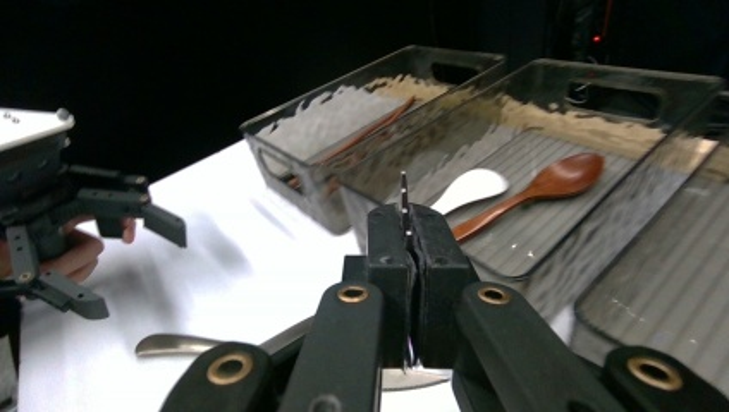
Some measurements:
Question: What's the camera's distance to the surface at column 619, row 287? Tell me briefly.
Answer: Somewhere near 21.4 cm.

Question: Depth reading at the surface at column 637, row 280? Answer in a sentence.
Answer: The surface at column 637, row 280 sits about 23.8 cm away.

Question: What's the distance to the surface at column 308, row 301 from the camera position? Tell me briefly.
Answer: Maybe 29.0 cm.

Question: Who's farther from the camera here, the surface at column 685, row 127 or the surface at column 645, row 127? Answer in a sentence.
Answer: The surface at column 645, row 127 is more distant.

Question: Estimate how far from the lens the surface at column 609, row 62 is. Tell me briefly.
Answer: Close to 155.9 cm.

